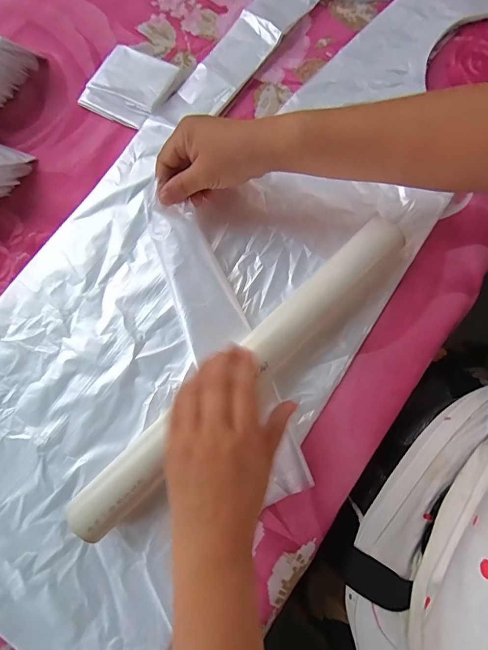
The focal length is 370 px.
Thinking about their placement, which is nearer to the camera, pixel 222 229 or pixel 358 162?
pixel 358 162

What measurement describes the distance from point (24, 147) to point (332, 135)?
1.065 ft

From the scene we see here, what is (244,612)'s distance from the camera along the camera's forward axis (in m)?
0.220

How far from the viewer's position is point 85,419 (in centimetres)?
32.8

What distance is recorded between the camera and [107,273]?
0.357 meters

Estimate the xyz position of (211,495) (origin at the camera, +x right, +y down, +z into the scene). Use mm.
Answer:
(-20, 106, 228)

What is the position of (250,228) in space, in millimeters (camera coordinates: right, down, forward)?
(6, -96, 365)

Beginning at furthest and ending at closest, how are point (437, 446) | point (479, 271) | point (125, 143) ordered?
point (125, 143)
point (479, 271)
point (437, 446)

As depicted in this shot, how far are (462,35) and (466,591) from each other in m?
0.523

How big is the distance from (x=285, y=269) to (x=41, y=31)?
0.398m

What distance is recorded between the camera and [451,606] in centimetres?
20.1

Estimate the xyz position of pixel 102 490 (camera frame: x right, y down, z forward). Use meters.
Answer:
(-0.107, 0.125, 0.278)

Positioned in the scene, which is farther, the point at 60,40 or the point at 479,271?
the point at 60,40

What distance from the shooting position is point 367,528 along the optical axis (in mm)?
325

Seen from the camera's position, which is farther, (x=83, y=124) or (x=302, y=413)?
(x=83, y=124)

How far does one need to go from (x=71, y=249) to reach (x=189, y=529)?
27.6 centimetres

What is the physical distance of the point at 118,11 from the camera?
42.6 centimetres

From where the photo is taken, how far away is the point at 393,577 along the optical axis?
28.8 cm

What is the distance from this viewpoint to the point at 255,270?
35.5 cm

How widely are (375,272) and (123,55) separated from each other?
356 millimetres

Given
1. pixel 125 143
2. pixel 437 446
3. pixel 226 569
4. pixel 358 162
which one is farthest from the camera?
pixel 125 143

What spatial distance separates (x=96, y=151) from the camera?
39.4cm

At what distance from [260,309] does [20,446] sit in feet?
0.807
